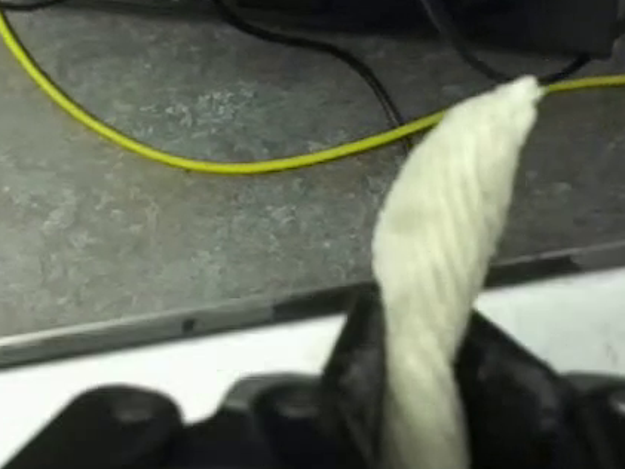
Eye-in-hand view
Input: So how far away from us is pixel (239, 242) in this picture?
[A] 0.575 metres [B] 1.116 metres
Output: B
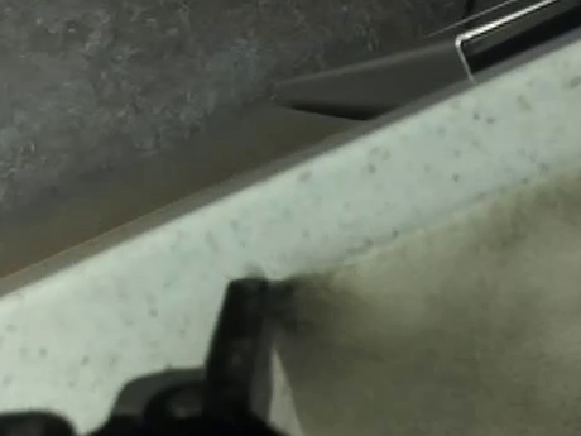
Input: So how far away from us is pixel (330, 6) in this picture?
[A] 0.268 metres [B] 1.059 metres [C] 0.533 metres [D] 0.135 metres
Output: B
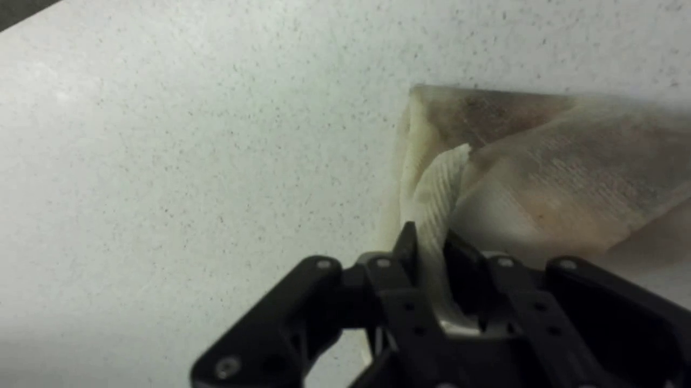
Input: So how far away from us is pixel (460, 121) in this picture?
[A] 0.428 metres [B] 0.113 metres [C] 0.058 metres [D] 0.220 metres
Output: D
